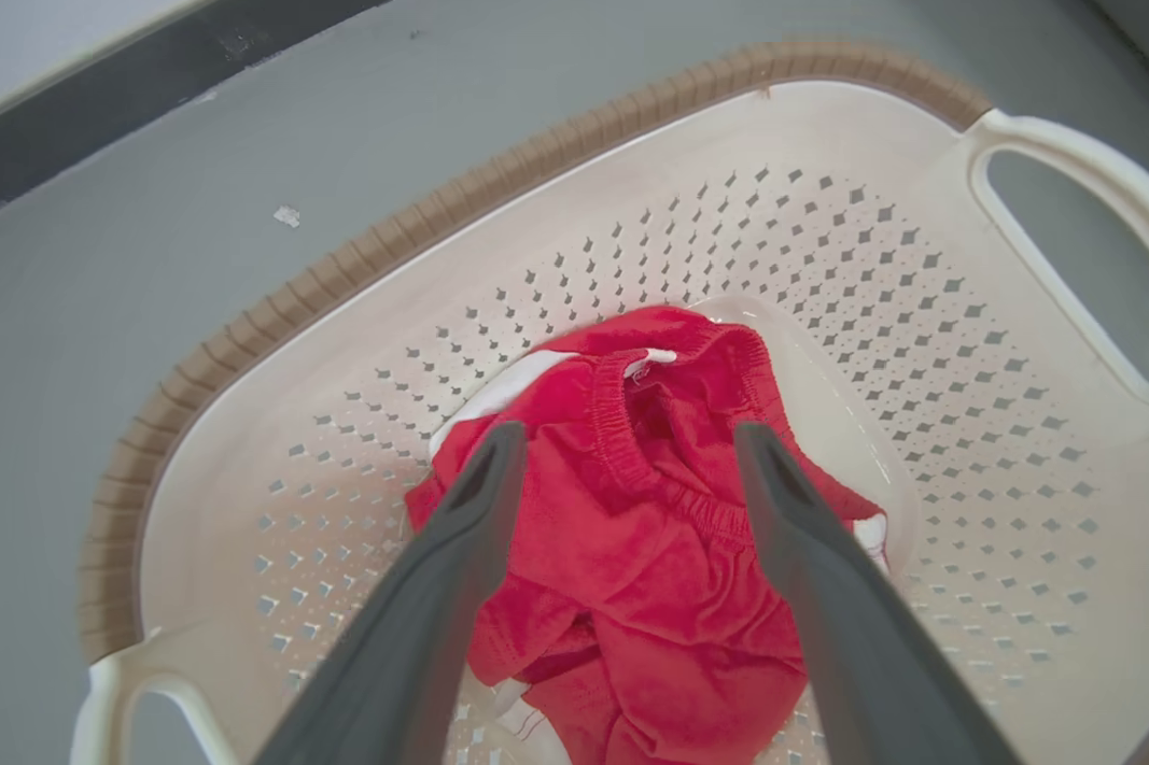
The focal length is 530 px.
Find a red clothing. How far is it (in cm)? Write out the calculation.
Location: (645, 550)
Edge pixels: (516, 362), (777, 731)
Size in the image = √((777 − 516)² + (731 − 362)²) = 452 px
Actual size ≈ 19.1 cm
Depth = focal length × actual size ÷ size in the image = 530 × 19.1 ÷ 452 = 22.4 cm
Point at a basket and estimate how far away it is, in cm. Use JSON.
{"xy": [492, 183], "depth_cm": 14.0}
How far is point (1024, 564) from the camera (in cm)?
19.9
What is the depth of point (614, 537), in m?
0.21
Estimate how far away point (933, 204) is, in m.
0.18
